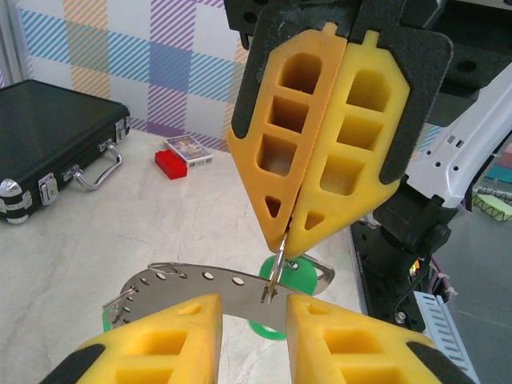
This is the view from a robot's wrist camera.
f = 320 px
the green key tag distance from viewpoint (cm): 11.1
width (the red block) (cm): 4.1
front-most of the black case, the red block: black case
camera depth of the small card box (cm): 60.1
